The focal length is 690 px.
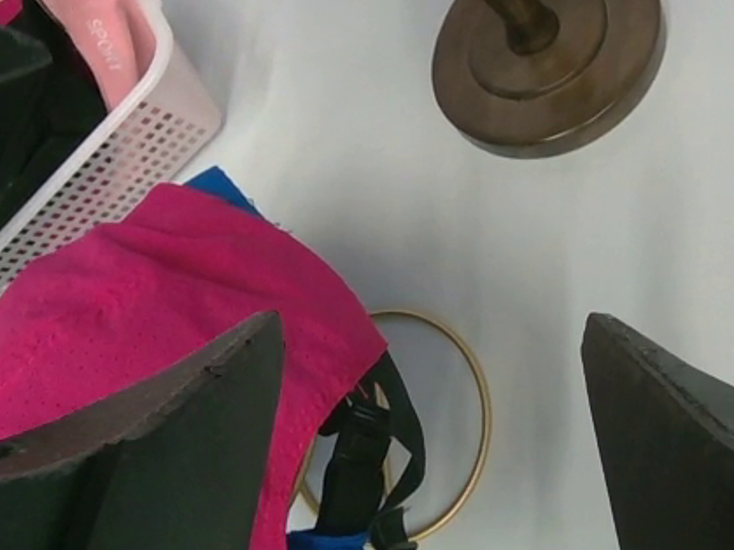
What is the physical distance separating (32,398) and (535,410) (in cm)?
25.9

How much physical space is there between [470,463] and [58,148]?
360 millimetres

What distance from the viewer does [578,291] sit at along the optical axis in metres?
0.38

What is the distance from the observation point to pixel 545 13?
396 mm

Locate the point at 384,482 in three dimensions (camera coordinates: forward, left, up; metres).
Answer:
(0.266, -0.007, -0.079)

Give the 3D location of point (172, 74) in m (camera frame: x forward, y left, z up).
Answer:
(0.500, 0.140, 0.146)

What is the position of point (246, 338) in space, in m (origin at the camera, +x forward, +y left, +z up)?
(0.131, 0.022, -0.011)

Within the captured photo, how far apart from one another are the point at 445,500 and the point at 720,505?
1.092ft

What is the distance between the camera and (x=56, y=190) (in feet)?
1.65

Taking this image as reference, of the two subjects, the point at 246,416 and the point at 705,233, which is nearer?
the point at 246,416

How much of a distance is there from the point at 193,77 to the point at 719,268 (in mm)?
405

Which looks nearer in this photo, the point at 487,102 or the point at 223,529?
the point at 223,529

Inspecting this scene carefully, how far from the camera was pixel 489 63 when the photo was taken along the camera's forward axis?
430mm

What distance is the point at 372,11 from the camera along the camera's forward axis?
0.53 m

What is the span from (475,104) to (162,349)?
28.6cm

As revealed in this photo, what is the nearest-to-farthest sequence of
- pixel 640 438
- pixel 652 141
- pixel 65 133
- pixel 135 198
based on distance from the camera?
pixel 640 438, pixel 652 141, pixel 65 133, pixel 135 198

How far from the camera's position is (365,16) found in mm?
536

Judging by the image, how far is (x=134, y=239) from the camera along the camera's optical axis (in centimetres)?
25.5

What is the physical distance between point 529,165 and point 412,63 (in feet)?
0.44

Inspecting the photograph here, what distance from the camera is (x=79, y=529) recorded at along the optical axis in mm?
72

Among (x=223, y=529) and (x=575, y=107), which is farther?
(x=575, y=107)

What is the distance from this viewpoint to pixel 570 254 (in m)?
0.39

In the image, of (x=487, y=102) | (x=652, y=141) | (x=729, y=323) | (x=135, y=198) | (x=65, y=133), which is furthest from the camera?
(x=135, y=198)
